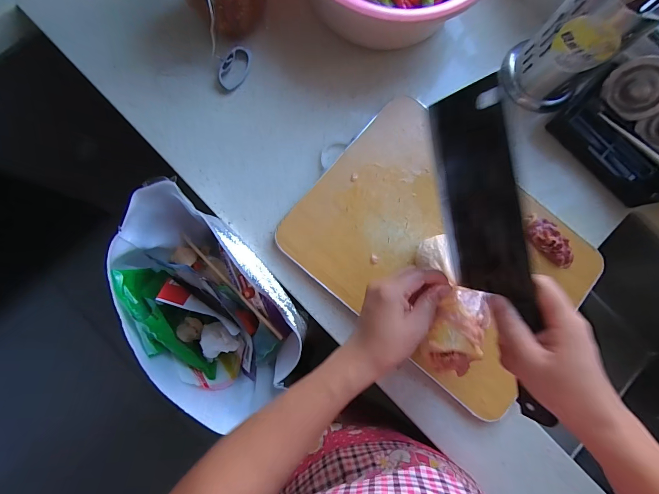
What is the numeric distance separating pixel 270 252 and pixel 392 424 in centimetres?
45.2

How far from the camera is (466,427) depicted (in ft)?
1.461

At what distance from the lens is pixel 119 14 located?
0.483m

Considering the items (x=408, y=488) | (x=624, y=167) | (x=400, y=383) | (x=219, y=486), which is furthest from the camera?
(x=624, y=167)

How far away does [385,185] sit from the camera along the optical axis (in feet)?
1.508

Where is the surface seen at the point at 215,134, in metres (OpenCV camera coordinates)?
(-0.166, -0.164, 0.468)

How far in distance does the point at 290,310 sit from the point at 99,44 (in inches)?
18.91

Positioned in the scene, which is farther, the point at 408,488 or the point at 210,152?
the point at 210,152

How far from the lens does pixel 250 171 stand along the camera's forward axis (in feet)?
1.524

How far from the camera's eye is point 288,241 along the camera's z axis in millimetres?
437

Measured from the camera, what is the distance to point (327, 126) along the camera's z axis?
47.6 centimetres

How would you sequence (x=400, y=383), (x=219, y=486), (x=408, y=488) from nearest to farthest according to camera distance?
1. (x=408, y=488)
2. (x=219, y=486)
3. (x=400, y=383)

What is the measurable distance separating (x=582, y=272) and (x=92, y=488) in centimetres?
186.7

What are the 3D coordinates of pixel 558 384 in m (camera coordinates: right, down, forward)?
(0.168, 0.101, 0.237)

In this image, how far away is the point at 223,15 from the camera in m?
0.421

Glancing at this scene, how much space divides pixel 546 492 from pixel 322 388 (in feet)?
1.314

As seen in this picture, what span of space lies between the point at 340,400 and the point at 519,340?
15.6cm

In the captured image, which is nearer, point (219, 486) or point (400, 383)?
point (219, 486)

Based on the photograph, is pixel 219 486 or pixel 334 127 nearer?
pixel 219 486

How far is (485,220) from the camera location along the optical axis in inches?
11.01

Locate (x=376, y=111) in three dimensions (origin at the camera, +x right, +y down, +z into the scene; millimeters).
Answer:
(69, -201, 478)

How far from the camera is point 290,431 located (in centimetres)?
26.9

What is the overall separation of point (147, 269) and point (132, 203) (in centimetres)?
10.9
